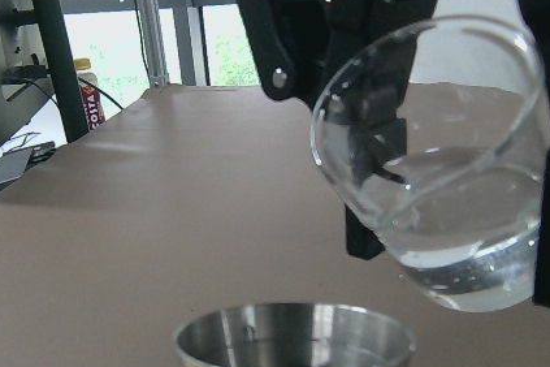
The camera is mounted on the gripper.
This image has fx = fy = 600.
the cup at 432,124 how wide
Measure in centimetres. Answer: 5.0
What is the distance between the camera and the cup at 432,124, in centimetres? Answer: 13.1
